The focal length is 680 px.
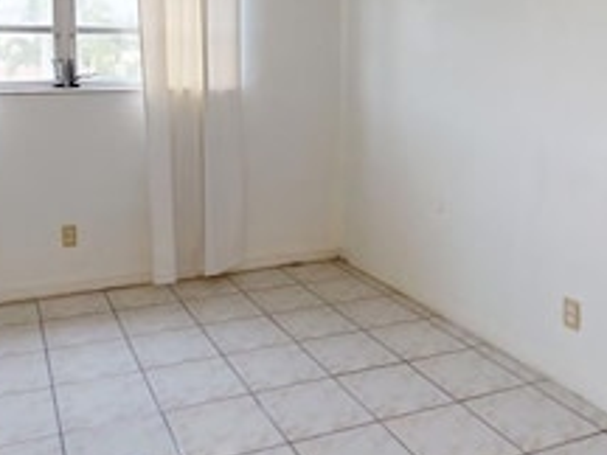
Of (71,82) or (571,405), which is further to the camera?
(71,82)

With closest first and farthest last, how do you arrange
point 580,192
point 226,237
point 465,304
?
1. point 580,192
2. point 465,304
3. point 226,237

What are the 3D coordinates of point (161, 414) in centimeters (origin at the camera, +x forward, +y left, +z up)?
(239, 49, -60)

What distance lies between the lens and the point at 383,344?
295 centimetres

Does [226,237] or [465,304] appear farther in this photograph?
[226,237]

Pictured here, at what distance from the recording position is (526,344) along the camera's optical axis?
2.76 meters

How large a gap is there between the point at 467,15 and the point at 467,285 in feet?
3.80

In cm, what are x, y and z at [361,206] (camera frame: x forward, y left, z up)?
(385, -31, 15)

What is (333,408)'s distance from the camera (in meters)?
2.43

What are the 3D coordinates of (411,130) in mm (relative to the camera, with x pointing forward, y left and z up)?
(3313, -518, 494)

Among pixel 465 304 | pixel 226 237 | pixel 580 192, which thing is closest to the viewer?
pixel 580 192

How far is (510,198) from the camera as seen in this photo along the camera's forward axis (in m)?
2.73

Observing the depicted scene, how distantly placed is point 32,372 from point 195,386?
64cm

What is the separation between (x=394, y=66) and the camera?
3360 millimetres

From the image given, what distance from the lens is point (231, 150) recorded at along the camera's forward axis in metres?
3.55

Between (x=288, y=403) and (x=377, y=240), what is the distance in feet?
4.72

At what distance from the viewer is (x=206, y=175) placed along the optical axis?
351 cm

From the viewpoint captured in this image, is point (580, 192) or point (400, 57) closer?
point (580, 192)

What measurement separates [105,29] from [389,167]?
5.27 ft

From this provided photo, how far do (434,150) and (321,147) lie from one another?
2.94 feet

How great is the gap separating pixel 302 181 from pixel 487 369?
158 cm

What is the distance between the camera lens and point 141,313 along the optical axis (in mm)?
3251

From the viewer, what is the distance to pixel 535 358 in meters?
2.72
